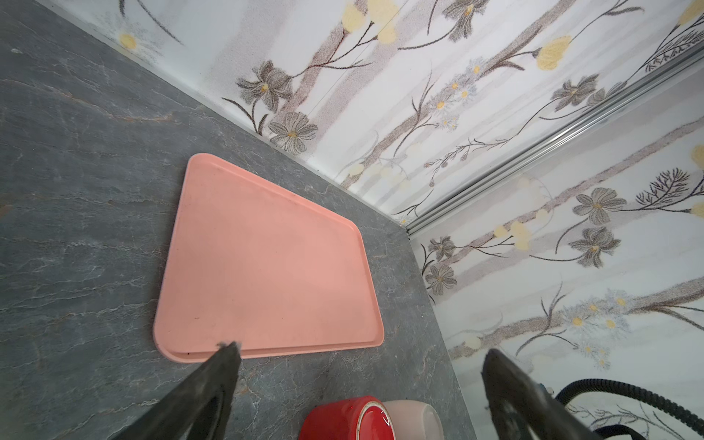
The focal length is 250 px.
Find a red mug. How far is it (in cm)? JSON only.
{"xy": [353, 419], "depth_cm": 26.3}
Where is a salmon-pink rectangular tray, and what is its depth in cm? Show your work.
Pixel: (267, 283)
Edges: (256, 175), (270, 355)
Apparent size = √((270 - 256)² + (355 - 175)²) = 181 px
Physical size ≈ 26.8 cm
Depth = focal length · physical size / apparent size = 250 · 26.8 / 181 = 37.0 cm
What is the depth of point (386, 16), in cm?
44.2
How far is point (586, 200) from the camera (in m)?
0.68
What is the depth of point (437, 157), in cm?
75.2
